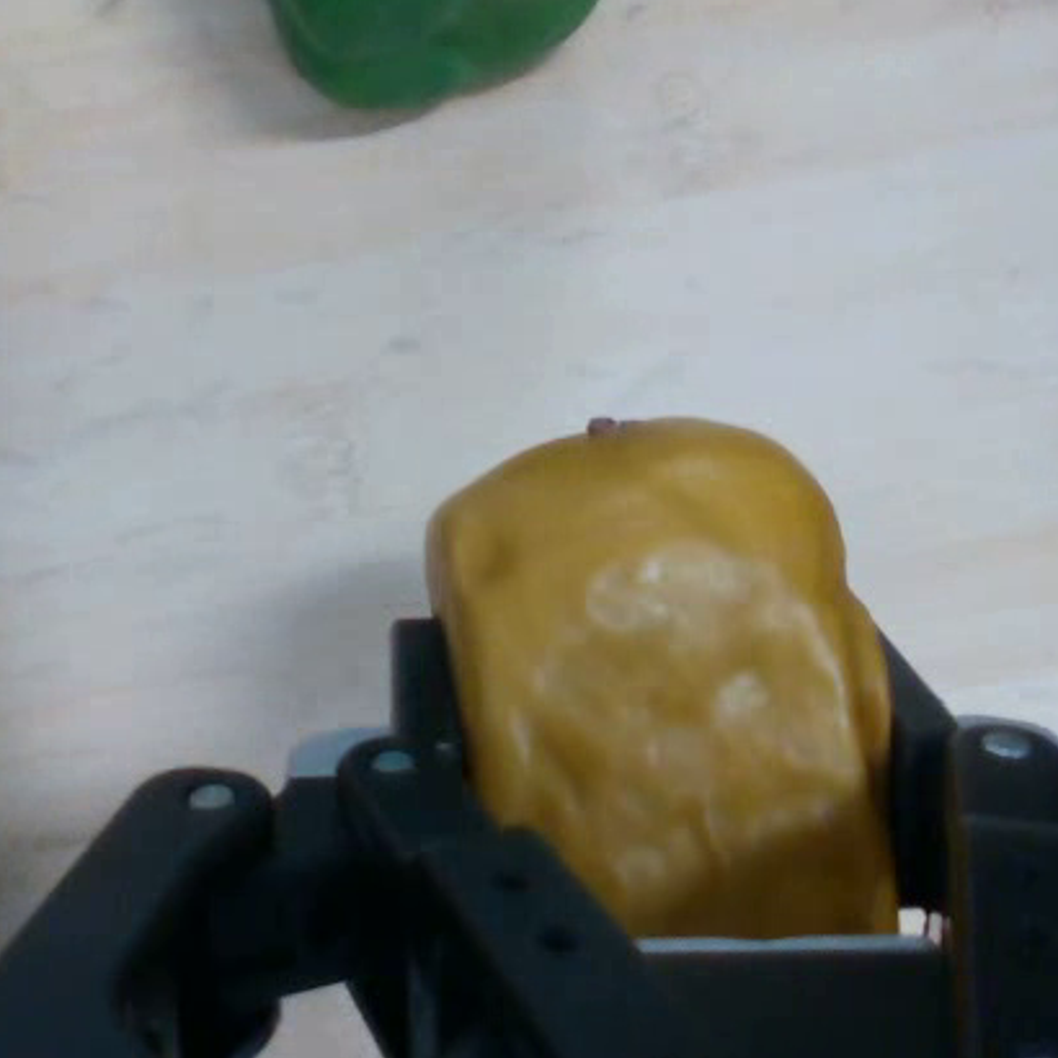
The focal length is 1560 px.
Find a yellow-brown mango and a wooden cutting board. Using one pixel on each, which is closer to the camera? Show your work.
Yellow-brown mango: pixel (664, 651), depth ≈ 16.1 cm
Wooden cutting board: pixel (197, 416), depth ≈ 27.9 cm
Compare the depths: 16.1 < 27.9
Closer: yellow-brown mango
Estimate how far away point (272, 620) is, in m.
0.271
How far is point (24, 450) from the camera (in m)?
0.279
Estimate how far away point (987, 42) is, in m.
0.289
